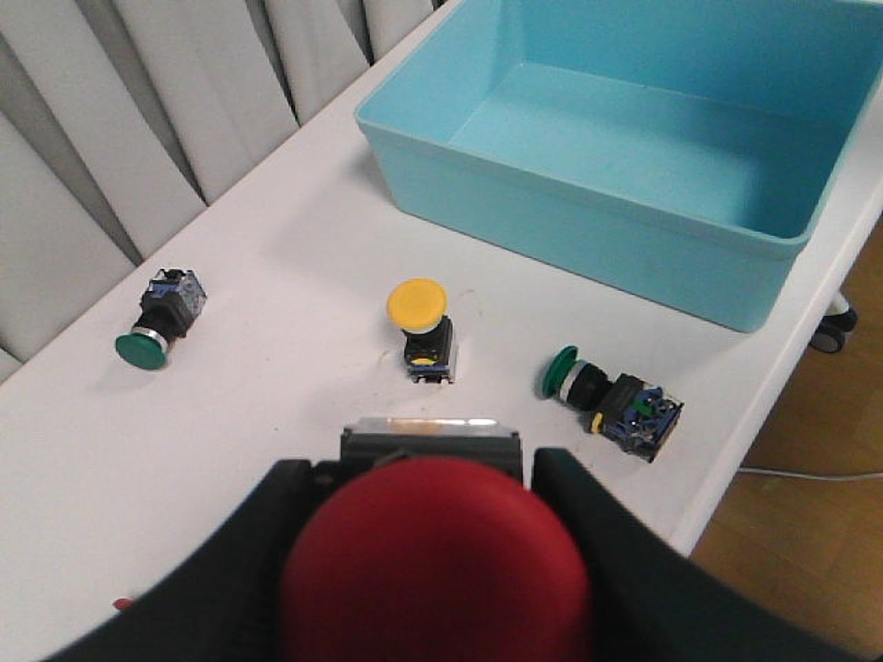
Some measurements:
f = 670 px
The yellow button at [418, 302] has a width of 0.036 meters.
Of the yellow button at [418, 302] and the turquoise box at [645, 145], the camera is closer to the yellow button.
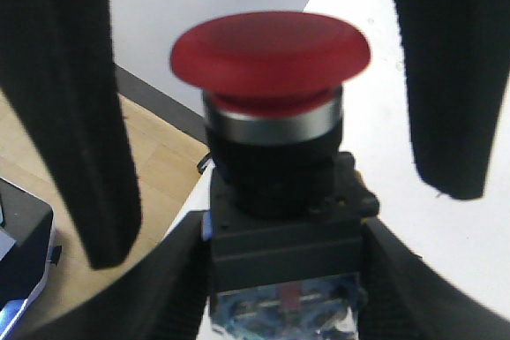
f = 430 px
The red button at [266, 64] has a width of 0.036 meters.
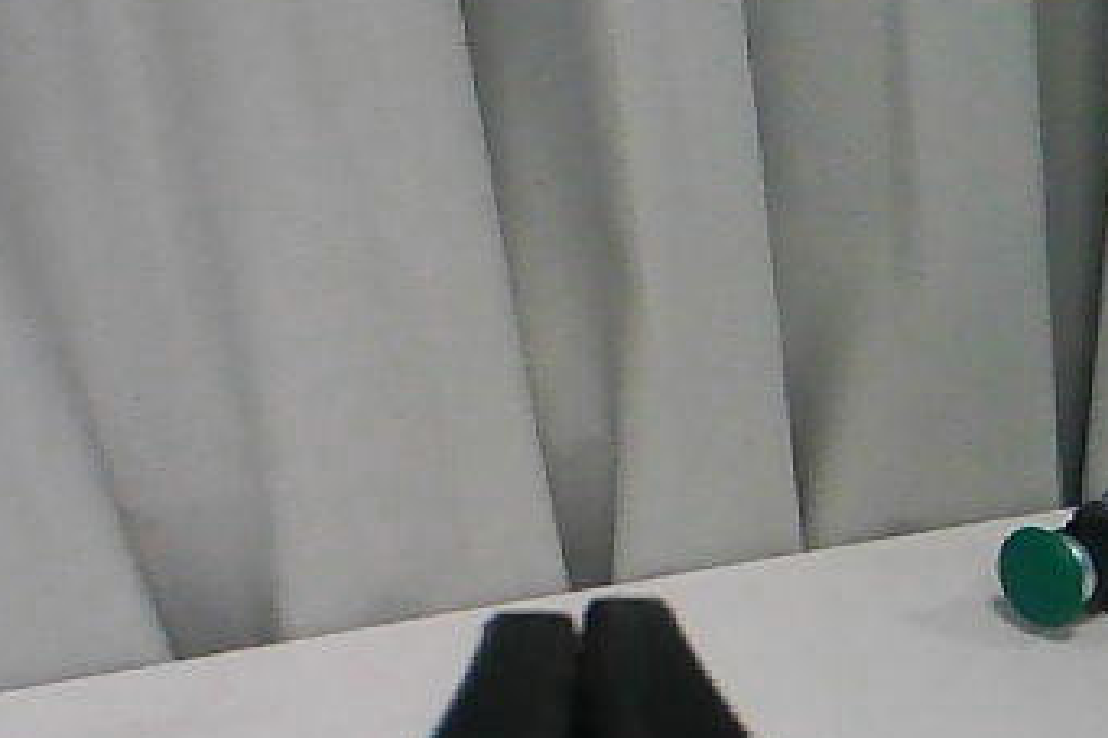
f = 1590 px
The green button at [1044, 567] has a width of 0.035 meters.
